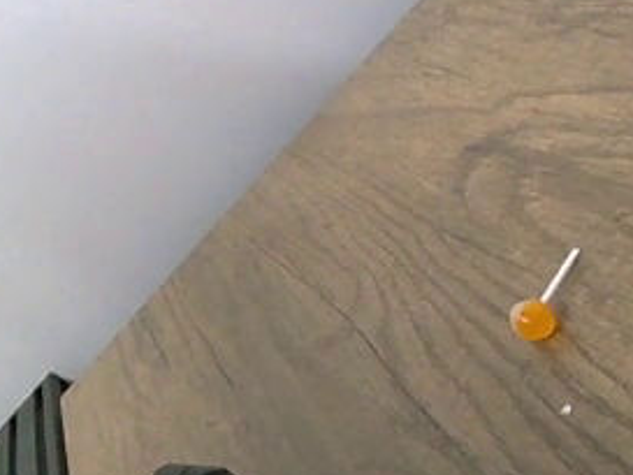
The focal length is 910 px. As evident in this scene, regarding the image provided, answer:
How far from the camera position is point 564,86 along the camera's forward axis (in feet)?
1.356

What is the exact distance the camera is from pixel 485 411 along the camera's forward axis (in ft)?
0.996

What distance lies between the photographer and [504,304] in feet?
1.105

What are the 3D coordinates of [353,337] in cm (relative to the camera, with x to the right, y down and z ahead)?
(1.6, 4.4, 39.8)

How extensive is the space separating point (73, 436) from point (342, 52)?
0.334 m

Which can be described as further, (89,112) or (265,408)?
(89,112)

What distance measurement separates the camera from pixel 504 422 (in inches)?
11.55

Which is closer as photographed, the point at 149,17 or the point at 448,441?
the point at 448,441

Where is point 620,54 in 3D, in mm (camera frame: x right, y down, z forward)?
(129, -77, 397)

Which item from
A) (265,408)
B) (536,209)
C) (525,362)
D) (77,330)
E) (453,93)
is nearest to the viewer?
(525,362)

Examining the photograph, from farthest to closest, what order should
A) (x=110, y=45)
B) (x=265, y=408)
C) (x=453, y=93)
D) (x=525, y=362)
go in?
(x=110, y=45) → (x=453, y=93) → (x=265, y=408) → (x=525, y=362)

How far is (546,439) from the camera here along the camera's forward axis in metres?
0.276

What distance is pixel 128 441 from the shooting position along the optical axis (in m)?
0.497

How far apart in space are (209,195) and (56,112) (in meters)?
0.122

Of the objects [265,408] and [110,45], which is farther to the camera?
[110,45]

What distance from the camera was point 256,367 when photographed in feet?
1.457

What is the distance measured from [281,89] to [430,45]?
150mm

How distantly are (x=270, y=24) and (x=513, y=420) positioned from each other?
17.19 inches

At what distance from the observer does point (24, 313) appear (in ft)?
2.185

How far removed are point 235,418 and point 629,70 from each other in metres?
0.232

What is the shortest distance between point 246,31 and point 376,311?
0.322 m

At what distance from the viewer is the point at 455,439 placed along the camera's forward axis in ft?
1.003

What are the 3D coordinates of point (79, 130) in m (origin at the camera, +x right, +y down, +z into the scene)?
(-0.164, -0.072, 0.642)
